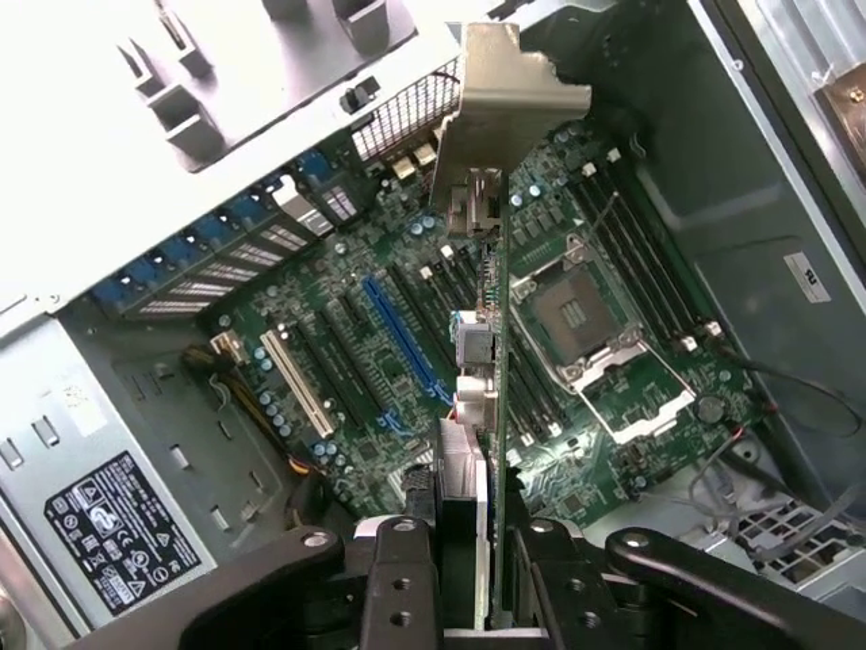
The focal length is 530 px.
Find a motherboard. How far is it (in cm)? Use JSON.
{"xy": [624, 393], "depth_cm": 39.6}
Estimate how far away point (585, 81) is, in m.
0.376
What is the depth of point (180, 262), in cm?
28.0
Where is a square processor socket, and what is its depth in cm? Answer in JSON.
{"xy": [570, 308], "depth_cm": 39.2}
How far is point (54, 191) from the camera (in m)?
0.405
